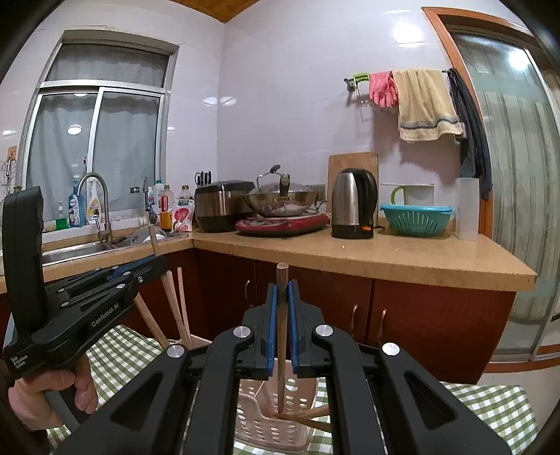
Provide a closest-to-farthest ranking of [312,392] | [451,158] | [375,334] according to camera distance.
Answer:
[312,392] → [375,334] → [451,158]

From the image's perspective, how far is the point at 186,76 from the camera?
1233 millimetres

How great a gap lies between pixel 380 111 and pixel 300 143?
48.7cm

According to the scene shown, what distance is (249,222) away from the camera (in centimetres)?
84.3

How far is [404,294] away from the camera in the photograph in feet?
1.314

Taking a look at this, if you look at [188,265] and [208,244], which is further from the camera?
[188,265]

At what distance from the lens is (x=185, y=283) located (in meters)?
0.844

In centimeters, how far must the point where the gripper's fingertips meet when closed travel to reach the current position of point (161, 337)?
17.8

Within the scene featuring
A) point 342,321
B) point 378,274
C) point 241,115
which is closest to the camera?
point 378,274

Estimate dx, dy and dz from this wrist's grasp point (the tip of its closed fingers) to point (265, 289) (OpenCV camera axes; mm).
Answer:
(-50, 129, 519)

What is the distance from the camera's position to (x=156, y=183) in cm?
126.1

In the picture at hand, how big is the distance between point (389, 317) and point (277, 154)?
1.089 m

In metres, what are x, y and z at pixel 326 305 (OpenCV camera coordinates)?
(0.116, 0.181, 0.527)

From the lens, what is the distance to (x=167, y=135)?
1227 millimetres

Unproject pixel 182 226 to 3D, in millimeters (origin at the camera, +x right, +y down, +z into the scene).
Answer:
(-534, -46, 1071)

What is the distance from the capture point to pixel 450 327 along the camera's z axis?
0.333 meters

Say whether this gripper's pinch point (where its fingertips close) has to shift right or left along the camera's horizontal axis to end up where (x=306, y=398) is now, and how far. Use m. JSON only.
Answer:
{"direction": "right", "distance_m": 0.028}

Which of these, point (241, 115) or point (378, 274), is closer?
point (378, 274)

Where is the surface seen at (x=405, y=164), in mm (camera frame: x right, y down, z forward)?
(562, -322, 821)

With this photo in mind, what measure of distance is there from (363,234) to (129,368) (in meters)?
0.741

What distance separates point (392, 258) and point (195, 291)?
806mm

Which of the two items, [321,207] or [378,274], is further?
[321,207]

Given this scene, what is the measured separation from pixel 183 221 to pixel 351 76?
120.4 centimetres

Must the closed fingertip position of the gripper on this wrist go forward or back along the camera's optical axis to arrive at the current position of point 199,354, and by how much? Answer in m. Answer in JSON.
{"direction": "back", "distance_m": 0.063}

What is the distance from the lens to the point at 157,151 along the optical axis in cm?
129.1

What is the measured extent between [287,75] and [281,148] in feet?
1.716

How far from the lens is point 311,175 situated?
3.684 ft
